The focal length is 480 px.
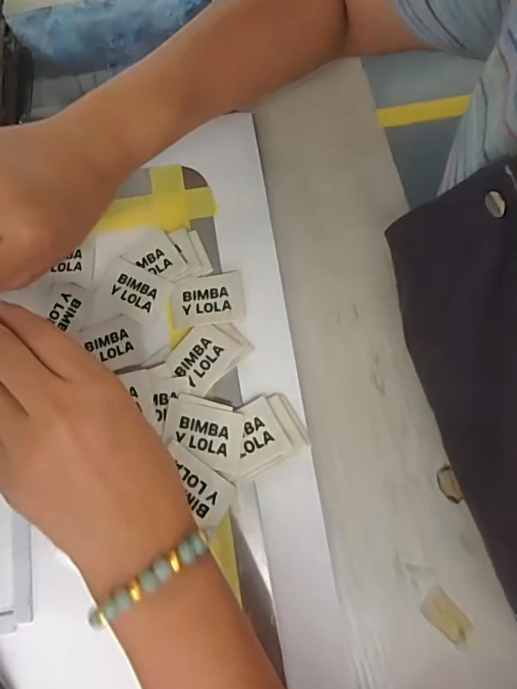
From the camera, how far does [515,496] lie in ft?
0.844

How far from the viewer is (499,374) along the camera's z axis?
0.265 m

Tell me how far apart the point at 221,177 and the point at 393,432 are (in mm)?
210

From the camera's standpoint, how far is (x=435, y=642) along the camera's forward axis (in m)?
0.316

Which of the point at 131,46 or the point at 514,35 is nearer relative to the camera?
the point at 514,35

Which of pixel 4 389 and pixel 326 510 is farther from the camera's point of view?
pixel 326 510

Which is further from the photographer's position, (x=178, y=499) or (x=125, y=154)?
(x=125, y=154)

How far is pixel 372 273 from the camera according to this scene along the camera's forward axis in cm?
35.2

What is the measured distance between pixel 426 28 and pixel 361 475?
0.907 ft

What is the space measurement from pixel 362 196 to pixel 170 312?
17.0cm

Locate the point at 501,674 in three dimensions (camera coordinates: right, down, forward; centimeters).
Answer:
(12.6, 17.3, 31.9)

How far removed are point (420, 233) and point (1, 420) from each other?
0.234 m

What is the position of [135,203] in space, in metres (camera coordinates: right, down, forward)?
(-0.093, -0.105, 0.331)

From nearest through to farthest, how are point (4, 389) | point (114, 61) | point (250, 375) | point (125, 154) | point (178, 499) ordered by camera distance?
point (4, 389)
point (178, 499)
point (125, 154)
point (250, 375)
point (114, 61)

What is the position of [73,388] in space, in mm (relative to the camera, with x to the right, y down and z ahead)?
(-86, 19, 212)

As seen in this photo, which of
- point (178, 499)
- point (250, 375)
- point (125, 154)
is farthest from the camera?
point (250, 375)

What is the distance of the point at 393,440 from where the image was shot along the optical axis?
33.7 cm

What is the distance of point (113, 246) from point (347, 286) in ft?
0.555

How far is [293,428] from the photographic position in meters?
0.306

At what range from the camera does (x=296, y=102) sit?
37.0 centimetres

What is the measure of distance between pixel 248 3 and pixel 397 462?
1.030 feet

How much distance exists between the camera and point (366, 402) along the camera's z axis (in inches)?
13.37

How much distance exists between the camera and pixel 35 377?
212 mm
